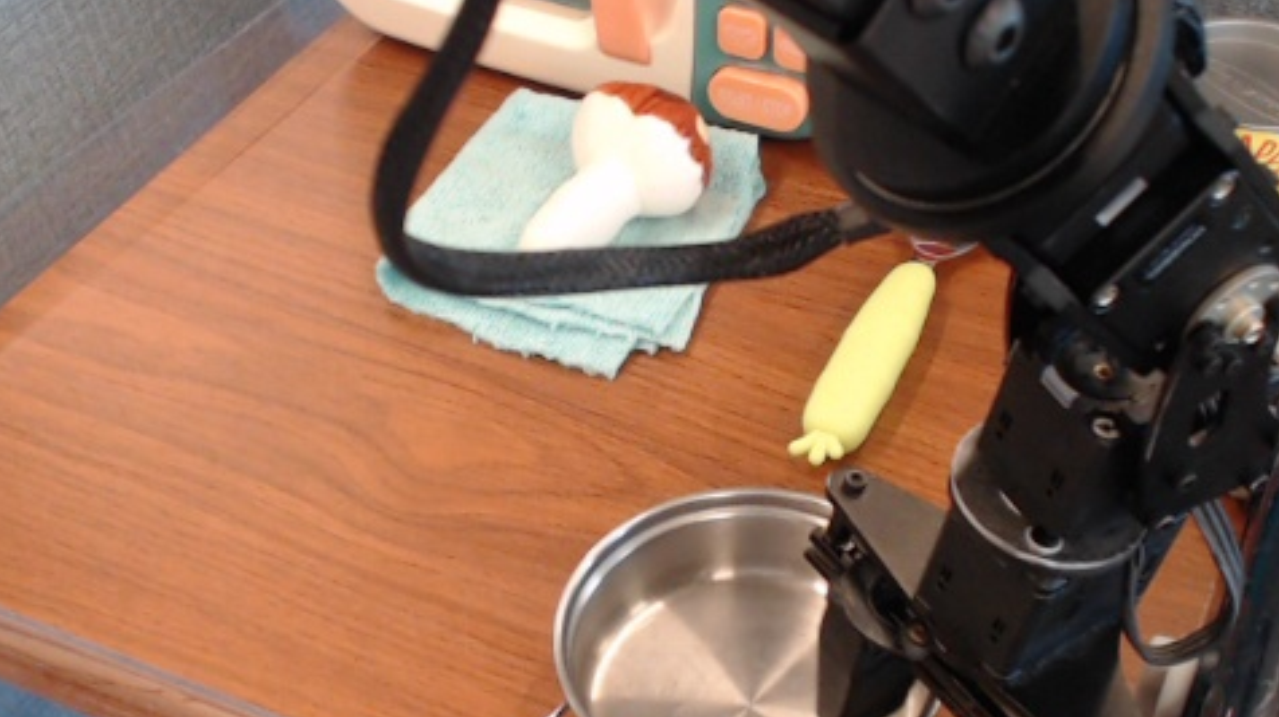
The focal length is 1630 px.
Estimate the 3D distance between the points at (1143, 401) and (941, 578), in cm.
6.9
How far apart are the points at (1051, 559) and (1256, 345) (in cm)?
6.3
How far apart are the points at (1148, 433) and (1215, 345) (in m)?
0.033
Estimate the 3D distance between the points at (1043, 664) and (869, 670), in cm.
5.0
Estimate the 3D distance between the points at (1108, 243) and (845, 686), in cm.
16.8
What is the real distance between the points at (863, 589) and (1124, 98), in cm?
18.7
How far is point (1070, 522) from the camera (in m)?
0.304
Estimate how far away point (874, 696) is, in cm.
40.2
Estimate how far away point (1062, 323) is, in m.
0.302
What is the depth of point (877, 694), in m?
0.402
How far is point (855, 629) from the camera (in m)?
0.372
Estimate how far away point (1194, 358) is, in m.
0.261
